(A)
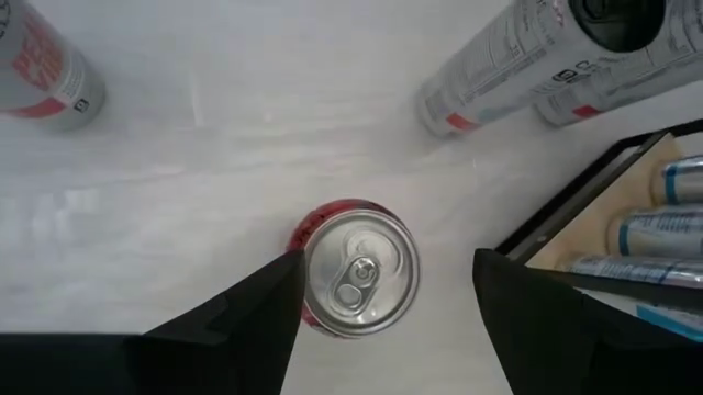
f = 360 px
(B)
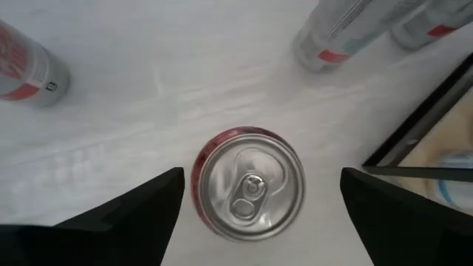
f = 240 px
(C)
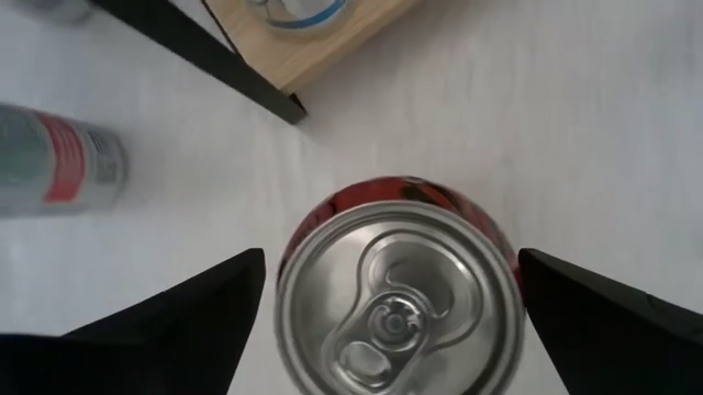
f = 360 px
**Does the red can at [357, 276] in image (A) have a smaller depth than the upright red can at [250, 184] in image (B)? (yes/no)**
no

